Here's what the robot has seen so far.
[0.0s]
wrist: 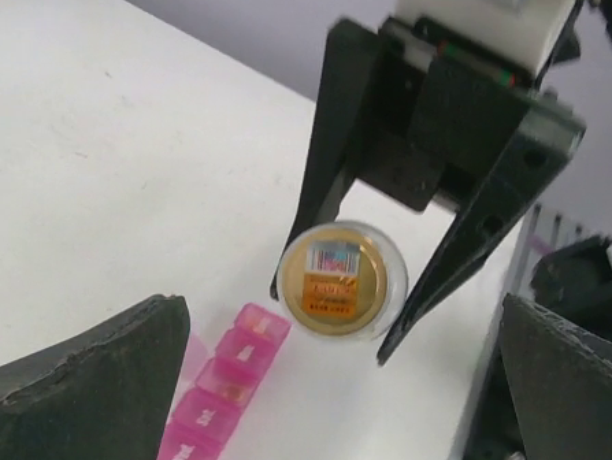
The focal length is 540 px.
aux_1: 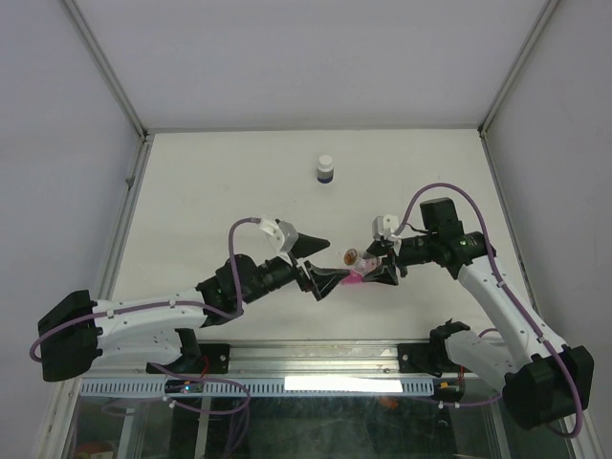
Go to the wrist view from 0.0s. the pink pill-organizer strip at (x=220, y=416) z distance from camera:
0.345m
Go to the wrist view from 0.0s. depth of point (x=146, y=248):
0.459m
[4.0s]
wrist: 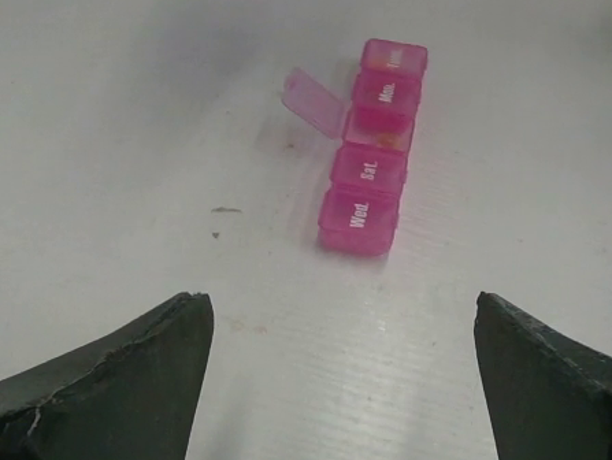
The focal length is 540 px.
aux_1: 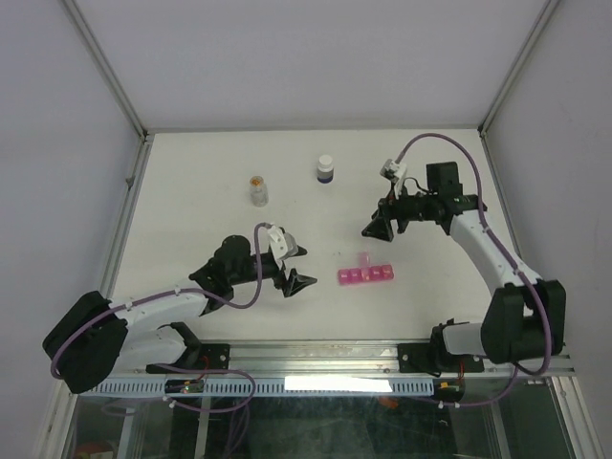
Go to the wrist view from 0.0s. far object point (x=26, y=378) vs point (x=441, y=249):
point (x=441, y=249)
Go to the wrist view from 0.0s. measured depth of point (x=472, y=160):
0.219m
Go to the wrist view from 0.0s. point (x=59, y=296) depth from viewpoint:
0.404m
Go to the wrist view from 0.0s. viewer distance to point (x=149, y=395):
0.124m
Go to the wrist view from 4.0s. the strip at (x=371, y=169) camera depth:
0.287m
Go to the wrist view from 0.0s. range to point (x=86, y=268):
0.428m
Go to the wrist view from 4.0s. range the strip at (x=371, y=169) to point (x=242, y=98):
0.106m
